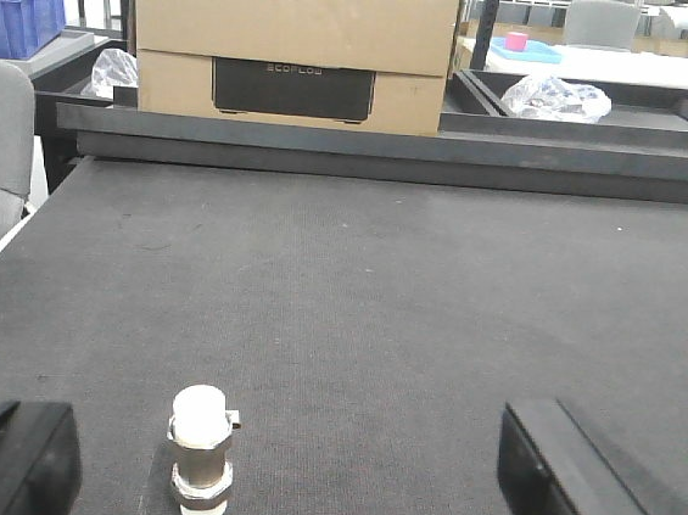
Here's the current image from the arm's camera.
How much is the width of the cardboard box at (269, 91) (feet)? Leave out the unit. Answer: 0.3
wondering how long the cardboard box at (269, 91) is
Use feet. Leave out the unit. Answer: 1.5
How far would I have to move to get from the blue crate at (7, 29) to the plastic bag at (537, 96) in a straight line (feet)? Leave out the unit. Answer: 4.4
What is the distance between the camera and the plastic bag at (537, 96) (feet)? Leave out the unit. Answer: 5.4
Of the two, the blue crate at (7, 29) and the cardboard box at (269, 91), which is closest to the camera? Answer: cardboard box
